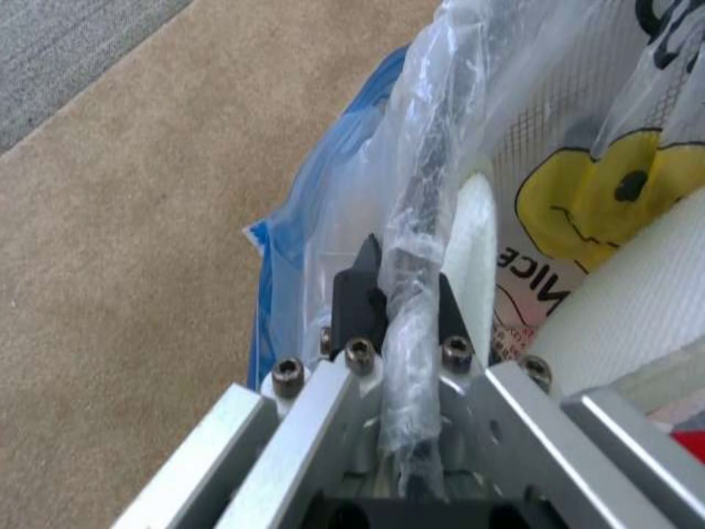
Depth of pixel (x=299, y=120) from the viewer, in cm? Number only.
55.5

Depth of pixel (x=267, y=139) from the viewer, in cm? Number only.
53.3

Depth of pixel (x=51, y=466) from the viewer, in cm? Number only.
34.4

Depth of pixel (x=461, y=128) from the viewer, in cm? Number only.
12.0

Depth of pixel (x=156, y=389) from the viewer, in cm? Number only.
38.4

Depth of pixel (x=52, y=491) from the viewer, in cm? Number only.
33.7

